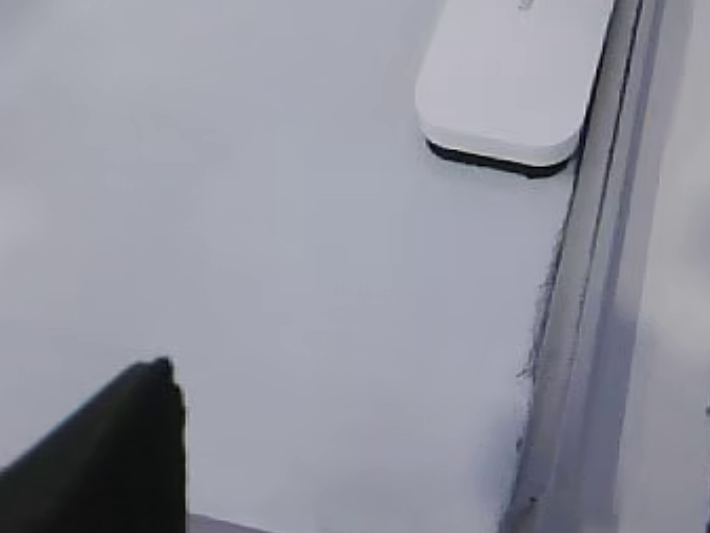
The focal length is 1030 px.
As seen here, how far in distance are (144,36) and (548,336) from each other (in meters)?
0.213

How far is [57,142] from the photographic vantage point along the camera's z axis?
1.317 ft

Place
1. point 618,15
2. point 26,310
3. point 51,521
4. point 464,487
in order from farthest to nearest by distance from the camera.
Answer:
point 618,15 → point 26,310 → point 464,487 → point 51,521

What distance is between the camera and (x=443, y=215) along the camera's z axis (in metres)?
0.366

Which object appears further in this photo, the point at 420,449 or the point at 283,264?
the point at 283,264

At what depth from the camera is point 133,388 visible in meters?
0.110

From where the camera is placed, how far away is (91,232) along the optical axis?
376mm

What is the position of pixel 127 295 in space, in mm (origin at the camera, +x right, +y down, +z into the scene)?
(-76, 10, 360)

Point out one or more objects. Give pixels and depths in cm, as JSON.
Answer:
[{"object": "eraser", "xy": [521, 36], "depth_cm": 37.2}]

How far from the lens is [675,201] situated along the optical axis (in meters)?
0.370

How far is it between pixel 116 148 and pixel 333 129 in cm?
8.1

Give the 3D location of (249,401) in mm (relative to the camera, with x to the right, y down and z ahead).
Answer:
(-33, 42, 333)

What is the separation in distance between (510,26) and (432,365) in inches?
5.18

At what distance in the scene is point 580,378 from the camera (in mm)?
326

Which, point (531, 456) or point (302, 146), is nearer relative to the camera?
point (531, 456)

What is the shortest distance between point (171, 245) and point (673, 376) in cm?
17.7

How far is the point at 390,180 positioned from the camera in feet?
1.237

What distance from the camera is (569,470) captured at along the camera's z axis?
0.307 metres
